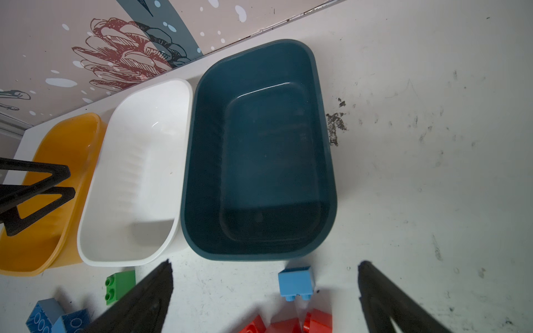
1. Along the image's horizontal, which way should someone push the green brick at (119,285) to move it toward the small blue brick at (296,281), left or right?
Right
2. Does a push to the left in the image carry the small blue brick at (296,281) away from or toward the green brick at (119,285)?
Toward
